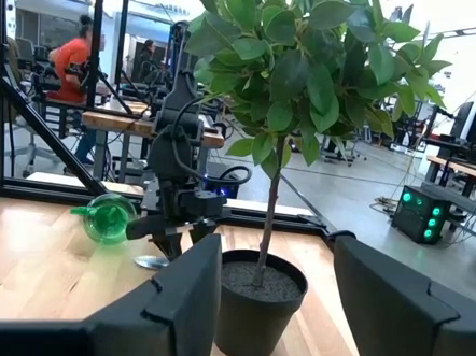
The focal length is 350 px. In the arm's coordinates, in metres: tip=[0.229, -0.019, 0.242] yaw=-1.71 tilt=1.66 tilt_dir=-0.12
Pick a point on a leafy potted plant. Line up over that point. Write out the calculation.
Leafy potted plant: at (273, 140)
Where the gripper would land: below the picture
Error right in the picture ≈ 0.006 m
Error up in the picture ≈ 0.199 m
Picture right, in the arm's axes = (cos(yaw), sin(yaw)) = (cos(-1.71), sin(-1.71)) = (-0.139, -0.990)
Picture up, in the arm's axes = (-sin(yaw), cos(yaw)) = (0.990, -0.139)
Move = error right × picture right + error up × picture up = 0.006 × (-0.139, -0.990) + 0.199 × (0.990, -0.139) = (0.196, -0.034) m
Goal = tip + move = (0.229, -0.019) + (0.196, -0.034) = (0.425, -0.053) m
Distance to move = √(0.196² + (-0.034)²) = 0.199 m
Lined up before moving (within 0.02 m)? 0.199 ≥ 0.02, so no
